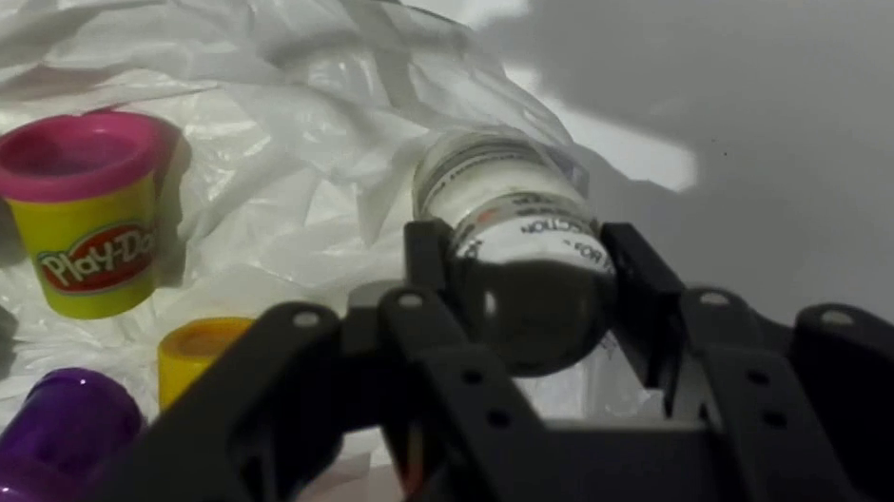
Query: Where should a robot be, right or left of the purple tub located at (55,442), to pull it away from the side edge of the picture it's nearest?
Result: right
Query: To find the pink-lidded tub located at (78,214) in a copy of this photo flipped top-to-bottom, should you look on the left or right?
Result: left
